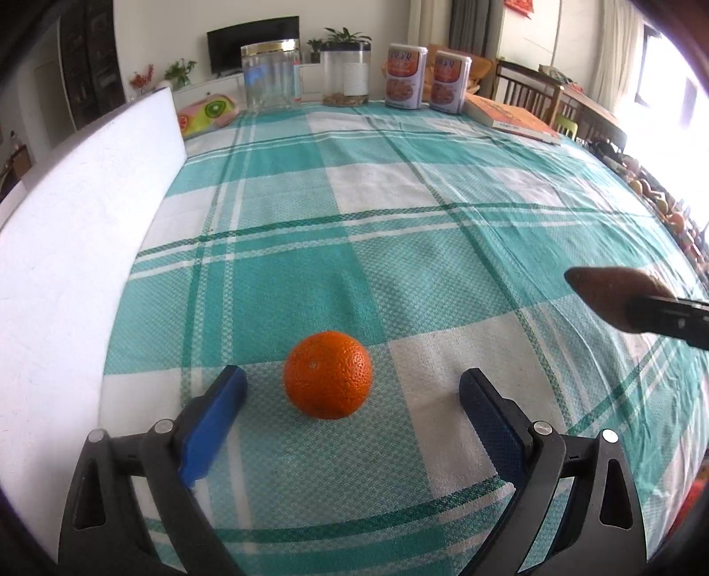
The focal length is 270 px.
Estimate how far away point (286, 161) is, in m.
0.237
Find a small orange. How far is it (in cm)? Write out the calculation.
Pixel: (328, 367)
Opposite edges: (283, 375), (371, 375)
Apparent size = 371 - 283 = 88 px
Actual size ≈ 3.2 cm
Distance from the camera = focal length * actual size / apparent size = 270 * 3.2 / 88 = 9.8 cm
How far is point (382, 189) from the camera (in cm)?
20.6
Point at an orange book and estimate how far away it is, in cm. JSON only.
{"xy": [500, 117], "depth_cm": 35.7}
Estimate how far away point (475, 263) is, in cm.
15.9
